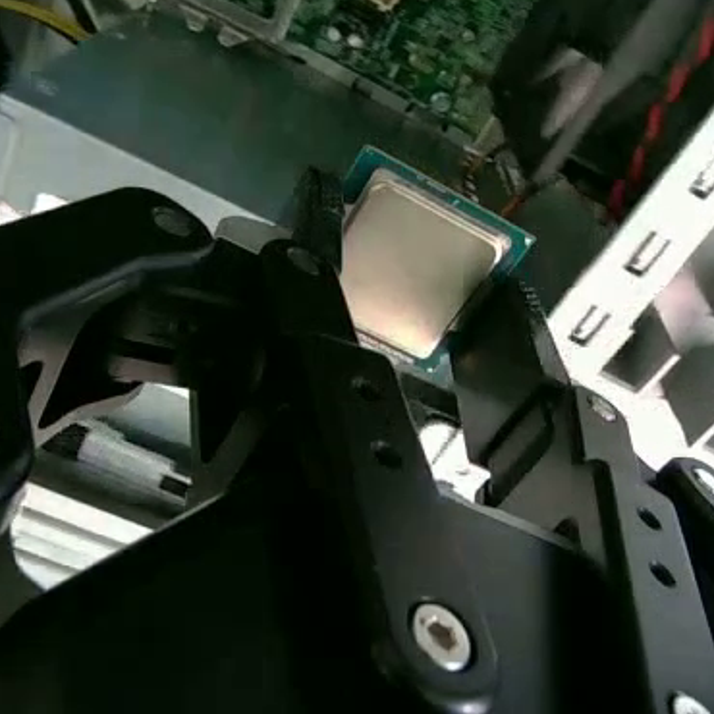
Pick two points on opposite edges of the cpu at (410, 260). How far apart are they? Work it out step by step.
Real span ≈ 3.4 cm
Edges: (369, 334), (450, 189)
Span in the image = √((450 - 369)² + (334 - 189)²) = 166 px
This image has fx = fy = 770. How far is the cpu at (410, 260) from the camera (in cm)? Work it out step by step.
Depth = focal length · real span / span in the image = 770 · 3.4 / 166 = 15.8 cm
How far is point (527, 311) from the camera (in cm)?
14.2
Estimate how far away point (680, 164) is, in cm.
16.1
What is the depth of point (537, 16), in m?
0.245
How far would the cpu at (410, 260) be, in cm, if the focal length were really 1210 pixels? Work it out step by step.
Depth = focal length · real span / span in the image = 1210 · 3.4 / 166 = 24.8 cm
